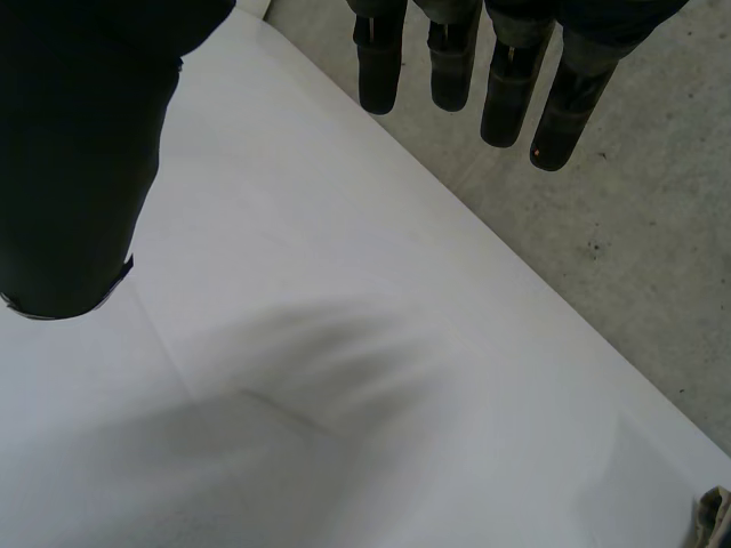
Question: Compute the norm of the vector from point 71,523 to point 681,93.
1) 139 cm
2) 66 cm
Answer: 2

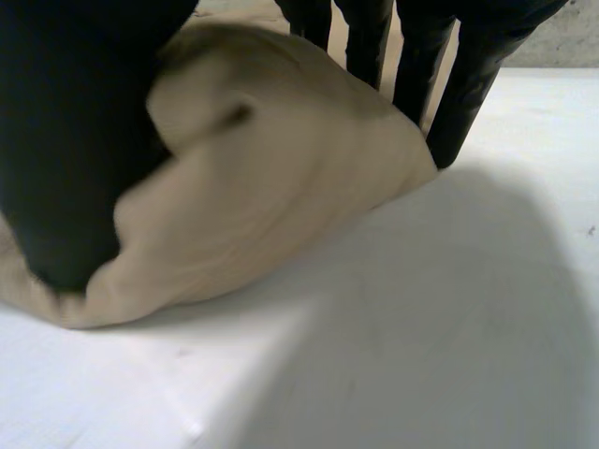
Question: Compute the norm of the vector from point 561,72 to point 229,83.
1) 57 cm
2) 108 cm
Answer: 1

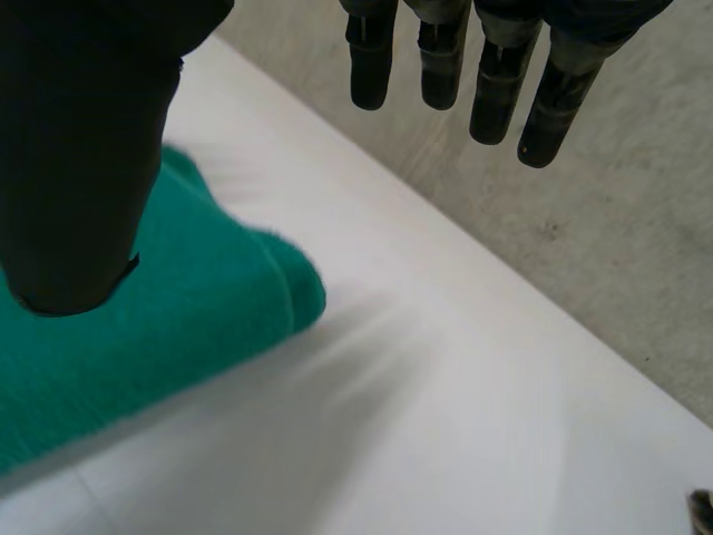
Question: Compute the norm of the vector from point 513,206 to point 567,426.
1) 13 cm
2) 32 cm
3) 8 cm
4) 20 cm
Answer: 2

